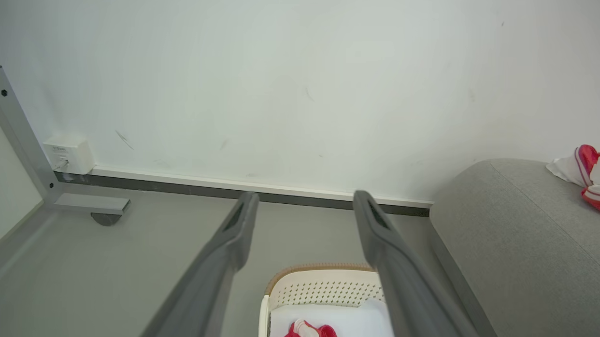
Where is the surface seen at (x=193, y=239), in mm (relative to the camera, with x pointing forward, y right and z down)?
(625, -288, 193)

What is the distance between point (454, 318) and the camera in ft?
0.171

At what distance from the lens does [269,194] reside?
2.533ft

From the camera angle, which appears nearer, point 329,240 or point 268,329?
point 268,329

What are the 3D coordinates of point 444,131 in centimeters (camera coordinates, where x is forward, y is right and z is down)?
(67.4, 41.3, -10.7)

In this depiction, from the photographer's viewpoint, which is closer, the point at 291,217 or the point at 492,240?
the point at 492,240

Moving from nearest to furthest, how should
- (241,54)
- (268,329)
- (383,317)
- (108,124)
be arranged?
(268,329) → (383,317) → (241,54) → (108,124)

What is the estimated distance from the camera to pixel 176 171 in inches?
27.86

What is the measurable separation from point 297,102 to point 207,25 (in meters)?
0.254

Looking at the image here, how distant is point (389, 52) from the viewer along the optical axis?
0.553m

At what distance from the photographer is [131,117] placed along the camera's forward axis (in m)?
0.609

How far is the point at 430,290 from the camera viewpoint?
0.195 ft

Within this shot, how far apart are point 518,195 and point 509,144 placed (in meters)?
0.324

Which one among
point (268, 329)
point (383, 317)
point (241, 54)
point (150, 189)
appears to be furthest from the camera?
point (150, 189)

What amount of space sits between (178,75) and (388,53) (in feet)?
1.617

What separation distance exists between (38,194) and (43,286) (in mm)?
212

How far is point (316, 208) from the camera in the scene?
0.808 m

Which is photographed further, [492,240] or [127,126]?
[127,126]

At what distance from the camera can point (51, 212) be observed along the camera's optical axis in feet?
1.950

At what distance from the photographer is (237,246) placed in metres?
0.084

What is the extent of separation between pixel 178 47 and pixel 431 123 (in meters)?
0.665

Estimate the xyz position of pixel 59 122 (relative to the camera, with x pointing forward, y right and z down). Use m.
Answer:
(0.603, -0.641, -0.123)

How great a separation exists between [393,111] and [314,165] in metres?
0.266
